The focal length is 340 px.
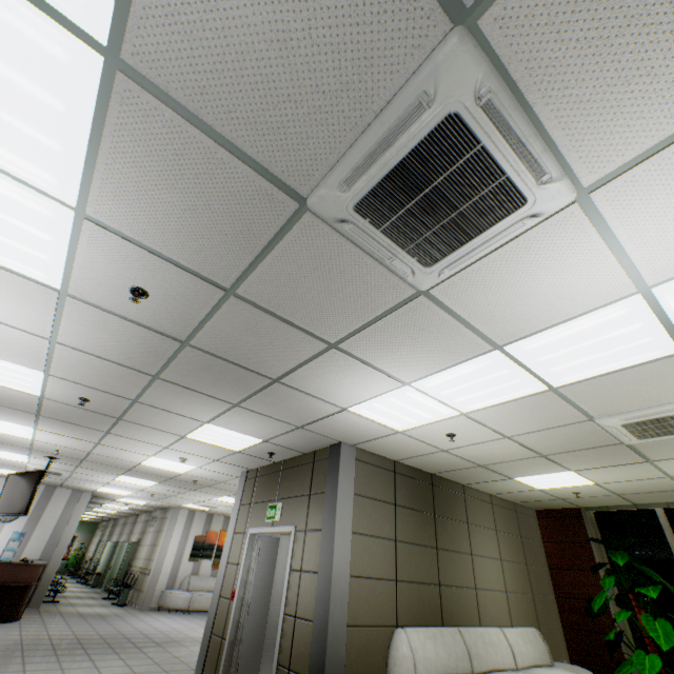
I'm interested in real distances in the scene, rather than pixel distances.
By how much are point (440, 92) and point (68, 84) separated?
1.62m

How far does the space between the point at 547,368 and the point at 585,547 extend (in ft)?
22.5

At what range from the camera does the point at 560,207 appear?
1.74 meters

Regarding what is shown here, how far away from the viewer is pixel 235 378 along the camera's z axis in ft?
12.3

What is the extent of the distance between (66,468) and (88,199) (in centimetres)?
981

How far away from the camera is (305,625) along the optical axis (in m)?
4.25

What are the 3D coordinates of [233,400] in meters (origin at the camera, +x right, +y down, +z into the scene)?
(-1.31, 0.80, 4.25)

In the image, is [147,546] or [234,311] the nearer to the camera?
[234,311]

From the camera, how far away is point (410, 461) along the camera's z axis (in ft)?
19.0

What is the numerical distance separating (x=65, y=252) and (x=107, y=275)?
28 cm

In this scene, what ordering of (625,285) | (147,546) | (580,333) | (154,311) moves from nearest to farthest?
(625,285)
(580,333)
(154,311)
(147,546)

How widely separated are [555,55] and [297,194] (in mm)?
1227

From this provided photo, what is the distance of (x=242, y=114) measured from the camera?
5.03 feet

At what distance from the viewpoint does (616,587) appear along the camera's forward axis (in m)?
6.75

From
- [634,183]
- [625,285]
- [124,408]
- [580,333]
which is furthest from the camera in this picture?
[124,408]

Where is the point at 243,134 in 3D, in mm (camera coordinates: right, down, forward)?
(-444, -966, 1605)

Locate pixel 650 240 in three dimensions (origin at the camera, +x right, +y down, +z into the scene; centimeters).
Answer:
(176, -54, 189)

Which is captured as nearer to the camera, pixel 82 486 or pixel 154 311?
pixel 154 311

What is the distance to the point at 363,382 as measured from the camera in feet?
11.7

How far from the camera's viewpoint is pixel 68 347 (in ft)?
11.4

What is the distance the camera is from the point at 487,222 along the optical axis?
5.98 ft

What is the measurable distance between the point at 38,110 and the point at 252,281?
134 centimetres

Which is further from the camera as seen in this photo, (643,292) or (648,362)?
(648,362)
